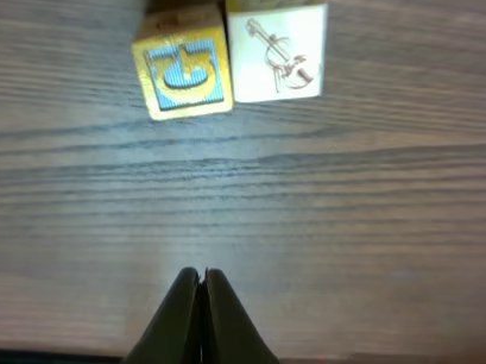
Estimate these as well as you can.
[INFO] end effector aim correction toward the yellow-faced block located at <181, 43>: 0.2 inches left, 2.0 inches up
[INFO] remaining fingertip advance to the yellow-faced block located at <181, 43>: 2.0 inches
